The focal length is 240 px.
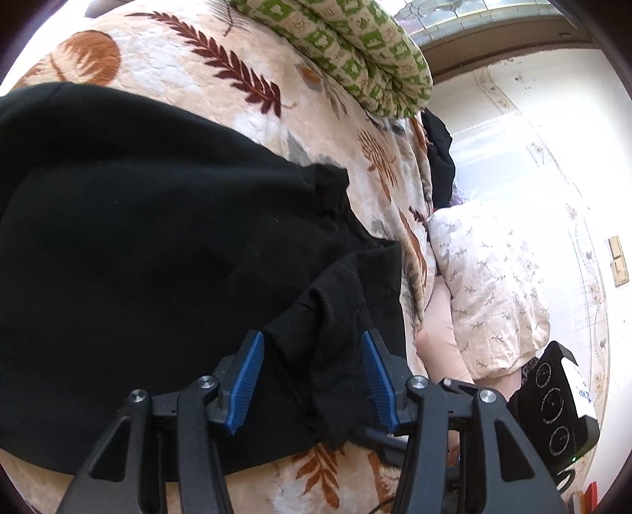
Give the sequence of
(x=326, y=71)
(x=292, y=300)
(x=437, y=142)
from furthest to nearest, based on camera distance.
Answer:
(x=437, y=142), (x=326, y=71), (x=292, y=300)

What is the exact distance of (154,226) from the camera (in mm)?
83

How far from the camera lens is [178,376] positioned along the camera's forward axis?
0.087 m

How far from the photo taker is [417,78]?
0.329m

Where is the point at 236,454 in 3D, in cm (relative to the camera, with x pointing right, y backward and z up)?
(-3.9, -9.4, -9.4)

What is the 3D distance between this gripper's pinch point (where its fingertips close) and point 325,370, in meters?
0.025

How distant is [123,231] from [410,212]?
0.483 meters

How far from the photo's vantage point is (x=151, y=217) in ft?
0.267

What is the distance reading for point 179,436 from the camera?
0.048 meters

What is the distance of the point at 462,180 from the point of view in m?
1.376

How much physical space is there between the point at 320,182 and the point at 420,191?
0.415 meters

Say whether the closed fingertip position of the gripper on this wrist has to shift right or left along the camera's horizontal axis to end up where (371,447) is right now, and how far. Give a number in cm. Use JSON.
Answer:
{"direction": "right", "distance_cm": 3.4}

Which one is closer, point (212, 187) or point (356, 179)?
point (212, 187)

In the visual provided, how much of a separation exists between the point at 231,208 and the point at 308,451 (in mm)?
167

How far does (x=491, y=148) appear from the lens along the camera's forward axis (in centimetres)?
111.7

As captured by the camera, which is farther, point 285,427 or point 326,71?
point 326,71

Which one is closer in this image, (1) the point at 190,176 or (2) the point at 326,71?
(1) the point at 190,176

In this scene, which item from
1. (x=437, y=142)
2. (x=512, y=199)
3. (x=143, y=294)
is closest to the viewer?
(x=143, y=294)

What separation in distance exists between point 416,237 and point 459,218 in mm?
134

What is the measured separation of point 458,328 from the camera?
41.1 centimetres

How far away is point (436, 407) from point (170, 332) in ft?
0.346

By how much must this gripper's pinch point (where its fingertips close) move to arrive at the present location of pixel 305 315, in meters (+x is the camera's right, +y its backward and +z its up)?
(-0.003, -0.002, 0.011)

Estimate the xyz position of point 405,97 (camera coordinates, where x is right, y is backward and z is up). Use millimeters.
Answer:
(201, -397, 377)

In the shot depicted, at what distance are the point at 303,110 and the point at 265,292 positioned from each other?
0.226 m

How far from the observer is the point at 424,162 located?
517mm

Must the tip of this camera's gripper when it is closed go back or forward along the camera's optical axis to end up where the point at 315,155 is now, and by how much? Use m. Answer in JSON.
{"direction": "forward", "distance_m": 0.103}

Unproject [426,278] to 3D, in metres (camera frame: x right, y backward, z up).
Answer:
(0.224, -0.441, -0.015)
